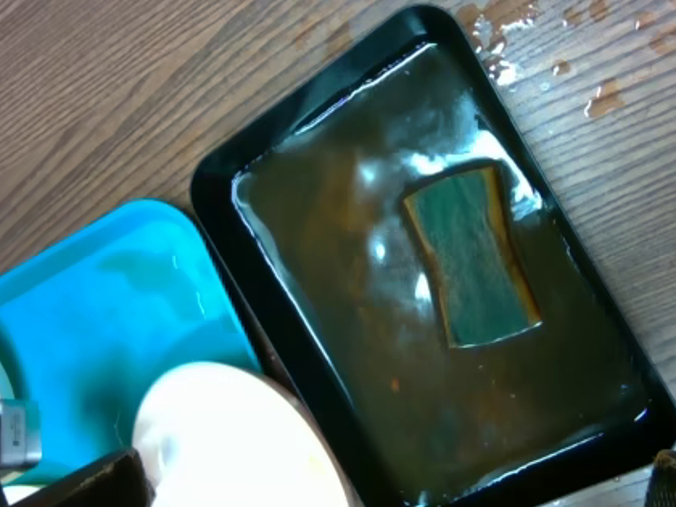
How much lateral travel brings the tool tip in line with the sponge at (472, 253)? Right 0.045 m
Robot self-check: advance 0.16 m in gripper direction; still short of the sponge at (472, 253)? Return a boolean. True
